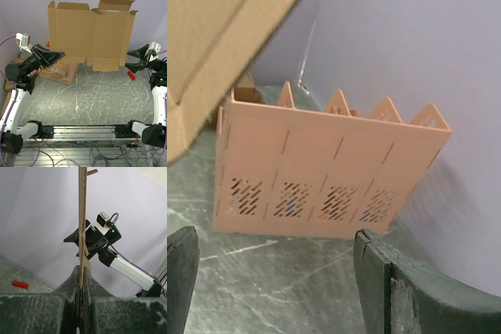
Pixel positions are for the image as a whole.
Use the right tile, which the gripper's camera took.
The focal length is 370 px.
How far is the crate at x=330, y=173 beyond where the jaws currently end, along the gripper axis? 0.301 m
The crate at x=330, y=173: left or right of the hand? Right
